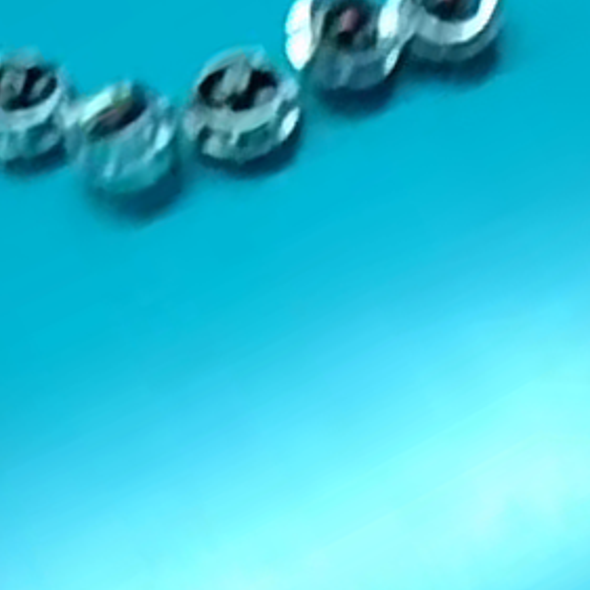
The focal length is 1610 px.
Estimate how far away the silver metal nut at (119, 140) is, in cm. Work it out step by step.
Edges: (125, 81), (125, 198)
Physical size ≈ 2.6 cm
Size in the image = 198 - 81 = 117 px
Distance = focal length · physical size / size in the image = 1610 · 2.6 / 117 = 35.8 cm
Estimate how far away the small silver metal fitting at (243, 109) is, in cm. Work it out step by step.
Edges: (243, 48), (243, 171)
Physical size ≈ 2.8 cm
Size in the image = 171 - 48 = 123 px
Distance = focal length · physical size / size in the image = 1610 · 2.8 / 123 = 36.7 cm
